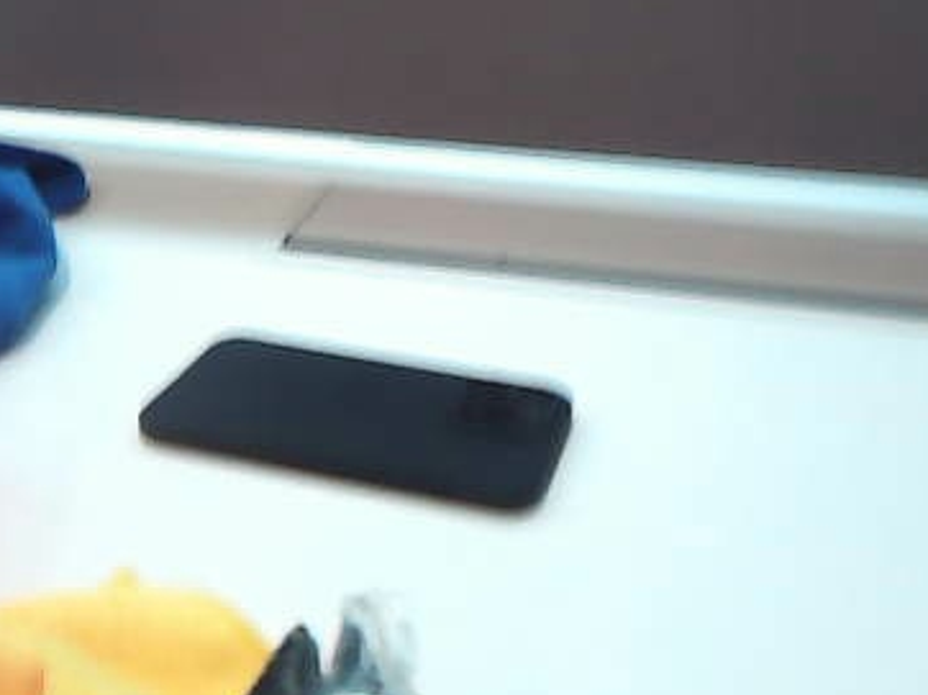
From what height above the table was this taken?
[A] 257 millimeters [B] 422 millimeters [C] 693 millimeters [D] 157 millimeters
[A]
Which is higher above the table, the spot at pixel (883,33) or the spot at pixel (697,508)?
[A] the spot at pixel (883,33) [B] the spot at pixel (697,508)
[A]
